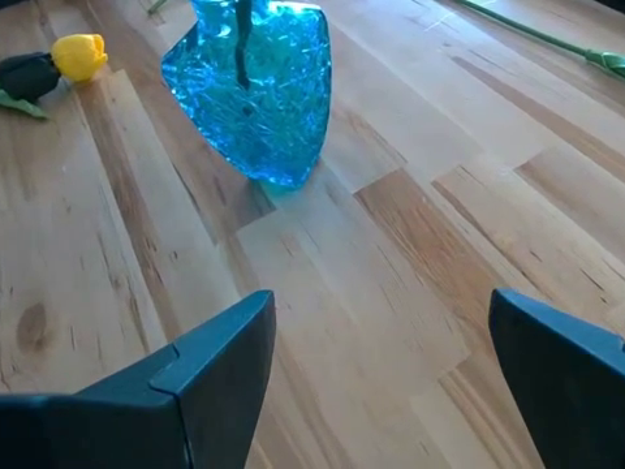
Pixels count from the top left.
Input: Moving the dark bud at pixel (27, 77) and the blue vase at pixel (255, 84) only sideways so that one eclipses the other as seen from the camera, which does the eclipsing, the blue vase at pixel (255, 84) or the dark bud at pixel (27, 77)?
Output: the blue vase
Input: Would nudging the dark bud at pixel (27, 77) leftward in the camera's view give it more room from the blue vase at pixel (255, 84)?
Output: yes
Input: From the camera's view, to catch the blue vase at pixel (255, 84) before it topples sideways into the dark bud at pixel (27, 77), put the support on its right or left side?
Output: left
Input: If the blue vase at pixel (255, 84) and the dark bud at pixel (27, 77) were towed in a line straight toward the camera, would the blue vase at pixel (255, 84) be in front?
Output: yes
